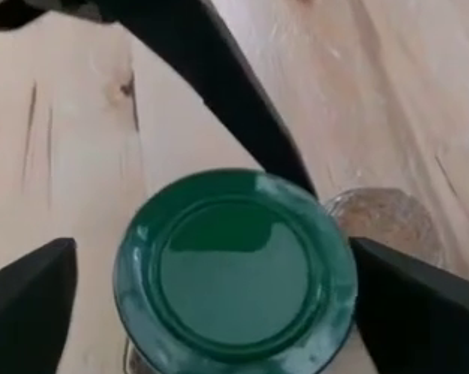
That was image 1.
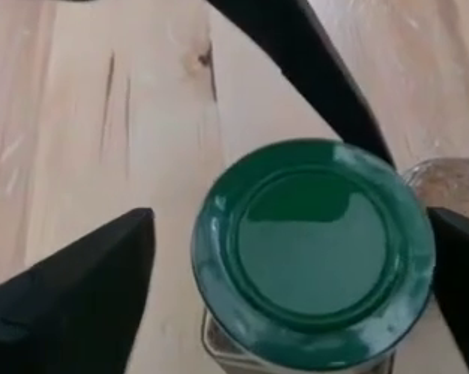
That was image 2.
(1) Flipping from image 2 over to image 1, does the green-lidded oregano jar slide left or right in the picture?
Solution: left
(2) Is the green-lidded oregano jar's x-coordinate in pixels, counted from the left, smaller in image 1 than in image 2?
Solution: yes
